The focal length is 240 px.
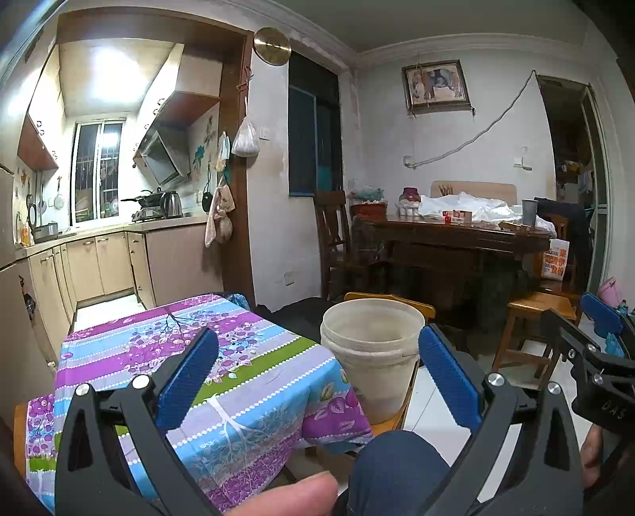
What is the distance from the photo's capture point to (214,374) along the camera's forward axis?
37.9cm

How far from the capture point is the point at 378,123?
6.841ft

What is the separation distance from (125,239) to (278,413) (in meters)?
2.840

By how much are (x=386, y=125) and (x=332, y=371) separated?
7.565ft

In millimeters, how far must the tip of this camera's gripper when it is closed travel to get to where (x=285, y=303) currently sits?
1620

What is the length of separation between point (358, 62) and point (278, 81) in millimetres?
1308

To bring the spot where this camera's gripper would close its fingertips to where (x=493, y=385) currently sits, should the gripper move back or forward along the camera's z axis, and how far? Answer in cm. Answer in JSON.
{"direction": "back", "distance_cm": 7.2}

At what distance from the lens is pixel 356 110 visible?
2170mm

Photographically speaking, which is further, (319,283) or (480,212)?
(319,283)

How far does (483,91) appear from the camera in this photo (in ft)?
4.337

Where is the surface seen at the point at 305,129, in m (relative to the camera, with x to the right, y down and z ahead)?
(-0.119, -1.082, 1.790)

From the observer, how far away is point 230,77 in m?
1.205

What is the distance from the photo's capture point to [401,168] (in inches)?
80.20

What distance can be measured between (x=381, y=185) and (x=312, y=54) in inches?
58.42

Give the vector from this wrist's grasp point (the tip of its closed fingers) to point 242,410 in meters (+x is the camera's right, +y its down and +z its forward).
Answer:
(-0.116, 0.191, 0.172)

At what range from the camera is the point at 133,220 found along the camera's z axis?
1.799m

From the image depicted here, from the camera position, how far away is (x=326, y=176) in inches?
83.92

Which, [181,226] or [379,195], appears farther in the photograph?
[379,195]

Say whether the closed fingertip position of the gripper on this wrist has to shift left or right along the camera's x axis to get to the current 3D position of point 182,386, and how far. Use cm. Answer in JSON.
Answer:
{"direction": "left", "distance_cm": 5.0}

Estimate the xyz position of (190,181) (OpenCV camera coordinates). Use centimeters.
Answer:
(-113.8, -69.7, 184.2)

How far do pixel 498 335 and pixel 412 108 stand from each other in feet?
6.581

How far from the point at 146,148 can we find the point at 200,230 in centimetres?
141.0

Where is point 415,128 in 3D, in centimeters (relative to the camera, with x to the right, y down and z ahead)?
(86.9, -120.4, 185.2)

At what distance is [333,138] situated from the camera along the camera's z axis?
2.152 metres

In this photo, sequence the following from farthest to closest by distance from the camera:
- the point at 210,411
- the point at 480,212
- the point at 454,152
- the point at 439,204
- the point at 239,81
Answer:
the point at 454,152 → the point at 439,204 → the point at 239,81 → the point at 480,212 → the point at 210,411

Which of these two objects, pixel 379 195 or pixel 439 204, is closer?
pixel 439 204

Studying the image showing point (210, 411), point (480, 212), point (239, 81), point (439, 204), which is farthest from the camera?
point (439, 204)
